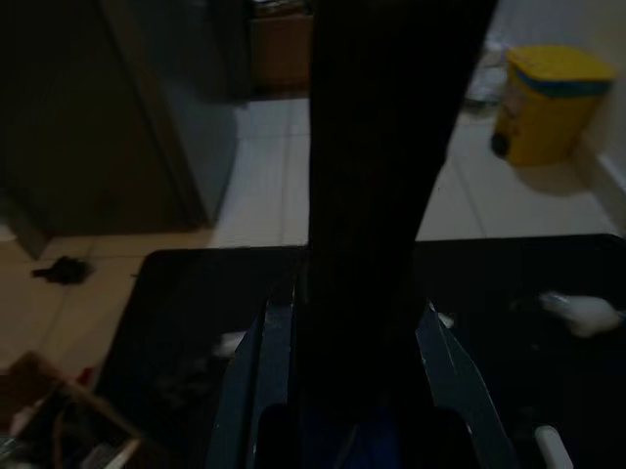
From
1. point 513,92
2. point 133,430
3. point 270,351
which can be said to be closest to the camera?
point 270,351

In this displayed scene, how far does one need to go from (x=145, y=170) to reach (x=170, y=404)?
51.0 cm

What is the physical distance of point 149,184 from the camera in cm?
92.2

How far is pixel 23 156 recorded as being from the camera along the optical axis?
2.856ft

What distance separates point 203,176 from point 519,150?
0.89 meters

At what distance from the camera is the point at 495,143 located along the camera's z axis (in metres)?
1.20

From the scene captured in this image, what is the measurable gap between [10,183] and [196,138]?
0.47m

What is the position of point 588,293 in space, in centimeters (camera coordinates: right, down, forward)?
(59.3, 12.3, 84.8)

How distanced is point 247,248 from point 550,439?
0.73 metres

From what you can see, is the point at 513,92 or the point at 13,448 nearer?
the point at 13,448

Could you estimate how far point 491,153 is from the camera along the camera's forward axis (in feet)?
3.97

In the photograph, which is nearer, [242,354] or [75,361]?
[242,354]

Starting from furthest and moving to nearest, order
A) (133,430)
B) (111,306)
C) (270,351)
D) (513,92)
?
1. (513,92)
2. (111,306)
3. (133,430)
4. (270,351)

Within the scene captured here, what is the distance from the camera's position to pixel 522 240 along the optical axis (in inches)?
37.64

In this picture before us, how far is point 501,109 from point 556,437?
914mm

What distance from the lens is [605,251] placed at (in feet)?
3.01

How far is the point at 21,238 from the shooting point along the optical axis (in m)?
1.00

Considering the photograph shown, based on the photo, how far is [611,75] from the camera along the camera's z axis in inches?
37.77

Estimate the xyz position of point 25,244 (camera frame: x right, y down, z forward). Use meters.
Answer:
(-0.768, 0.020, 1.017)

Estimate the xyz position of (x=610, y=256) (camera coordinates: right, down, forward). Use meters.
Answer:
(0.686, 0.045, 0.906)

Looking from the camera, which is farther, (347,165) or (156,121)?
(156,121)

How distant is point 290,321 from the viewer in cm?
7.4

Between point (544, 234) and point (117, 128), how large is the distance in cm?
102.9
